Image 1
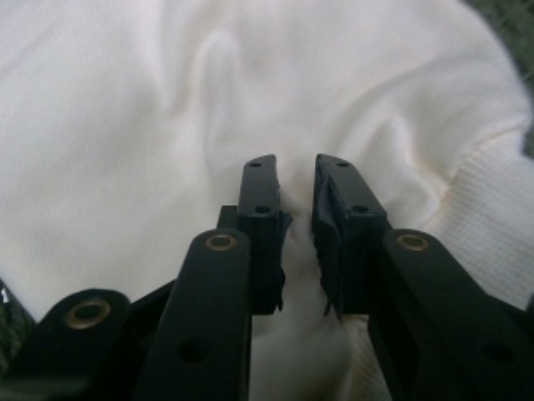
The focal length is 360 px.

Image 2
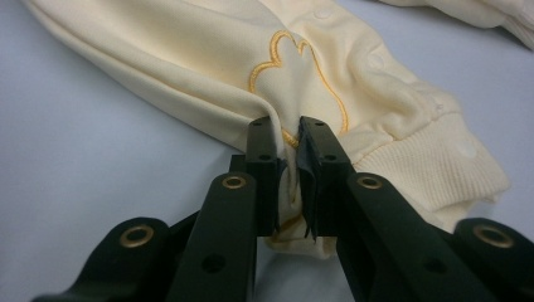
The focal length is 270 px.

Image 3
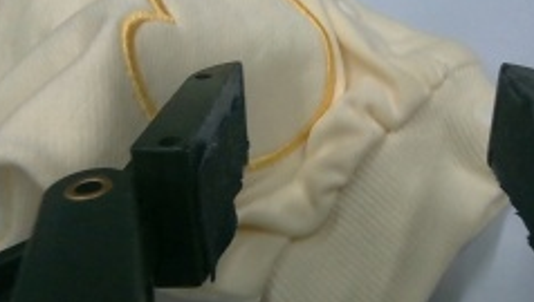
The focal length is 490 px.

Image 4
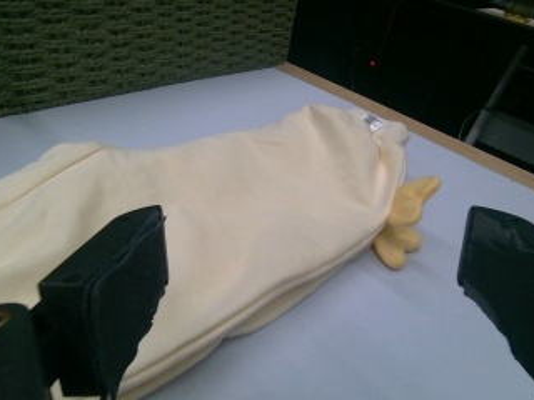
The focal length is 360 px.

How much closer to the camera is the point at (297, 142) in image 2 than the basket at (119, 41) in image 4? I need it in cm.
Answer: 23.9cm
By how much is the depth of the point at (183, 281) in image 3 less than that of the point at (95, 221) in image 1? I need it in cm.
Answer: 4.7cm
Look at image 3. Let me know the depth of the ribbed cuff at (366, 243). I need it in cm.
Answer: 12.4cm
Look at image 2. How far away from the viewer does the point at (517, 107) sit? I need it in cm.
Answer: 15.8cm
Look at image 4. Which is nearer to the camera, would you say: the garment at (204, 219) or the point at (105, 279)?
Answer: the point at (105, 279)
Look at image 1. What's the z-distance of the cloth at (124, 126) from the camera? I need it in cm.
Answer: 13.2cm
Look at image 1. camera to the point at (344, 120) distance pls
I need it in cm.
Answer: 12.8cm
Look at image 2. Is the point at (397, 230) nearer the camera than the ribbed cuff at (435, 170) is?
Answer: yes
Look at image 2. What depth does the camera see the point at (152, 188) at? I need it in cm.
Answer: 10.4cm
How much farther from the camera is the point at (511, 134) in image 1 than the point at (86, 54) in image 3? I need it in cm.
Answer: 2.0cm
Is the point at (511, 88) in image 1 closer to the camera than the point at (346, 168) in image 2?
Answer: no
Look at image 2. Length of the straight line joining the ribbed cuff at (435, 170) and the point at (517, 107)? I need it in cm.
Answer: 10.6cm
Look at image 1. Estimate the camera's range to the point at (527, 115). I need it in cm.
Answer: 12.9cm
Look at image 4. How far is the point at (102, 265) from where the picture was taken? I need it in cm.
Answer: 6.7cm
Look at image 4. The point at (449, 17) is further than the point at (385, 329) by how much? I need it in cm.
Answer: 80.9cm
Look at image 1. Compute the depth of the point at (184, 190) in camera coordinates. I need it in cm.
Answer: 12.9cm
